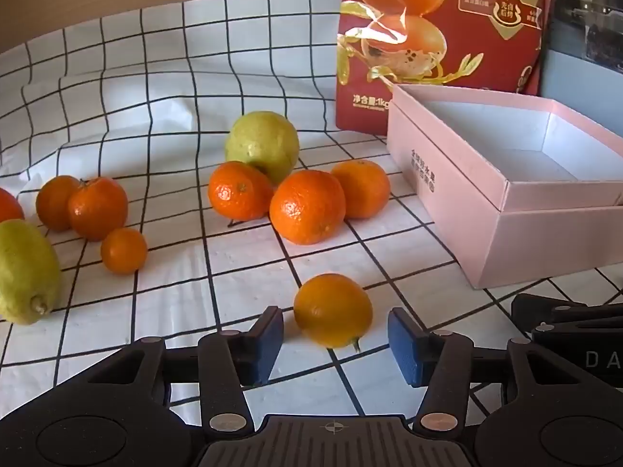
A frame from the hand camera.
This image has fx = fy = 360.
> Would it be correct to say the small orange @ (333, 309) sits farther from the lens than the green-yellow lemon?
No
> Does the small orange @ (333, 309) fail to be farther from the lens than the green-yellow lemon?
Yes
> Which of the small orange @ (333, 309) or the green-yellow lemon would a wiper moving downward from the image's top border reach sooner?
The green-yellow lemon
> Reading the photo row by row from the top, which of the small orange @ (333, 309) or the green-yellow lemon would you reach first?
The green-yellow lemon
